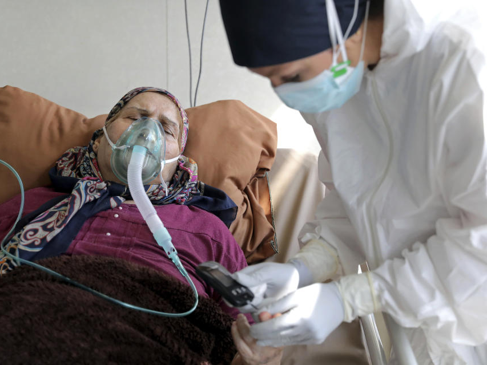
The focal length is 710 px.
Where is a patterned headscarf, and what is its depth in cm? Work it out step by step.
Location: (155, 192)
Opposite edges: (68, 150), (197, 169)
Size in the image = √((197 - 68)² + (169 - 150)²) = 130 px
Physical size ≈ 28.3 cm
Distance from the camera = focal length × physical size / size in the image = 710 × 28.3 / 130 = 154.6 cm
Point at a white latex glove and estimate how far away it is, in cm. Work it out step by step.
Location: (302, 317)
Opposite edges: (255, 337), (342, 299)
Size in the image = √((342 - 255)² + (337 - 299)²) = 95 px
Physical size ≈ 14.7 cm
Distance from the camera = focal length × physical size / size in the image = 710 × 14.7 / 95 = 109.9 cm
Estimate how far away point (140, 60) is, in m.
2.052
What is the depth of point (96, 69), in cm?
204.2
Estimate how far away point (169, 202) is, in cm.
151.1
